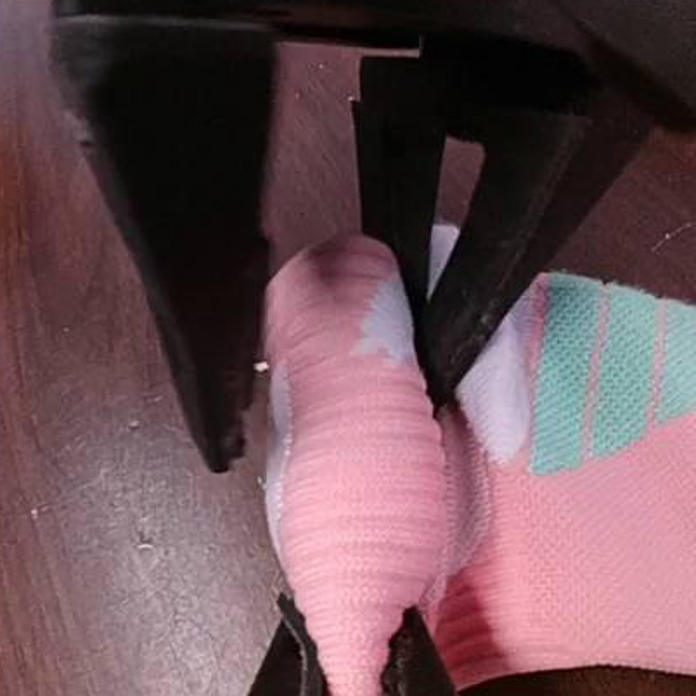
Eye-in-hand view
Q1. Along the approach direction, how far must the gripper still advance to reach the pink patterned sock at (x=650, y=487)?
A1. About 1.9cm

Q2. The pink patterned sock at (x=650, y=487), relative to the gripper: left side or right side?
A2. Right

